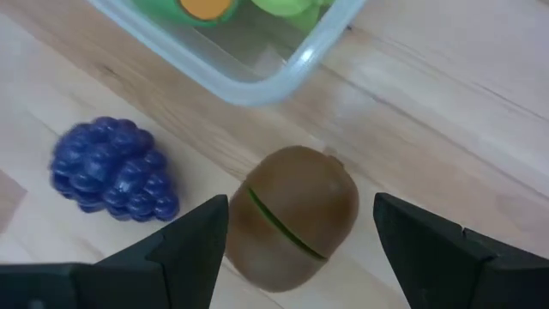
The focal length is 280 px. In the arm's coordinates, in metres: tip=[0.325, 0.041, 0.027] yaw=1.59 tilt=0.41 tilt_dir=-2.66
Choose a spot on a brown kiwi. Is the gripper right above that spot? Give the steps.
Brown kiwi: pixel (296, 218)
Spot straight below the gripper: (302, 204)
Error right in the picture ≈ -0.002 m
Error up in the picture ≈ -0.006 m
Picture right, in the arm's axes = (cos(yaw), sin(yaw)) = (cos(1.59), sin(1.59)) = (-0.019, 1.000)
Picture up, in the arm's axes = (-sin(yaw), cos(yaw)) = (-1.000, -0.019)
Move = error right × picture right + error up × picture up = -0.002 × (-0.019, 1.000) + (-0.006) × (-1.000, -0.019) = (0.006, -0.002) m
Target = tip + move = (0.325, 0.041) + (0.006, -0.002) = (0.331, 0.039) m
Distance to move = √(0.006² + (-0.002)²) = 0.006 m
Lined up (within 0.02 m)? 0.006 < 0.02, so yes
